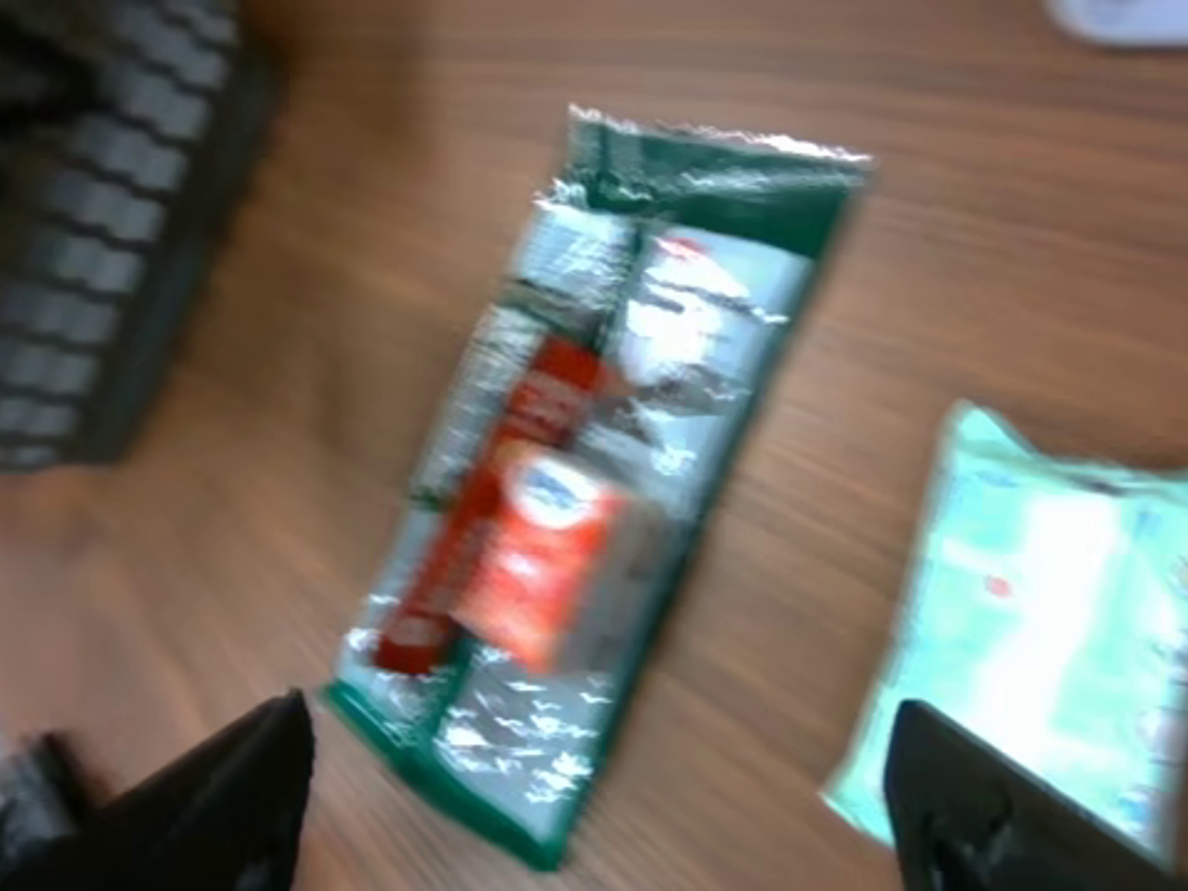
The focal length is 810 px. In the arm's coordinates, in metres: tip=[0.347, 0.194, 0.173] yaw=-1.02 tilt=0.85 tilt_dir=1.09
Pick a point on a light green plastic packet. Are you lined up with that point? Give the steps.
Light green plastic packet: at (1092, 565)
Spot straight below the gripper: (907, 694)
Offset right in the picture ≈ 0.054 m
Offset up in the picture ≈ 0.033 m
Picture right, in the arm's axes = (cos(yaw), sin(yaw)) = (cos(-1.02), sin(-1.02)) = (0.523, -0.852)
Picture up, in the arm's axes = (-sin(yaw), cos(yaw)) = (0.852, 0.523)
Move = offset right × picture right + offset up × picture up = 0.054 × (0.523, -0.852) + 0.033 × (0.852, 0.523) = (0.056, -0.029) m
Goal = tip + move = (0.347, 0.194) + (0.056, -0.029) = (0.403, 0.165) m
Length of the move = √(0.056² + (-0.029)²) = 0.063 m
Lined up (within 0.02 m)? 0.063 ≥ 0.02, so no
